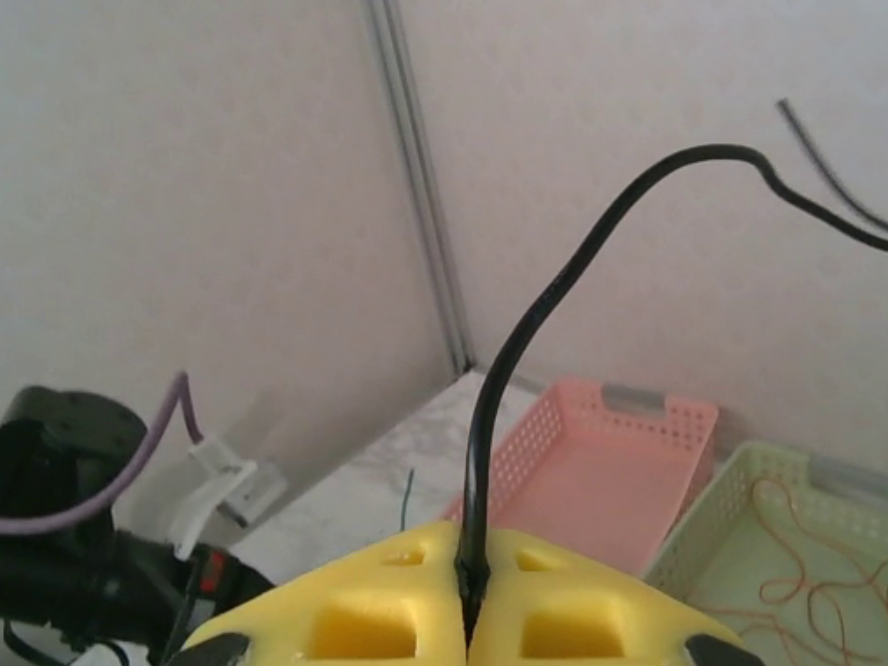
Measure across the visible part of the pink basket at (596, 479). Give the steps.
True size ~ 22.0 cm
Edges: (510, 432), (693, 497)
Size in pixels = sqrt((693 - 510)**2 + (497 - 432)**2) = 194 px
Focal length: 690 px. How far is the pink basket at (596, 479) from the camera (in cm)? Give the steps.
Distance = focal length * true size / size in pixels = 690 * 22.0 / 194 = 78.2 cm
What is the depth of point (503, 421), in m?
0.963
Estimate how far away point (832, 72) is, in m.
0.558
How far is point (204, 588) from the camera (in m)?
0.388
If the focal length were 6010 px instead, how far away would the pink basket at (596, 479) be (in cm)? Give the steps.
Distance = focal length * true size / size in pixels = 6010 * 22.0 / 194 = 681.5 cm
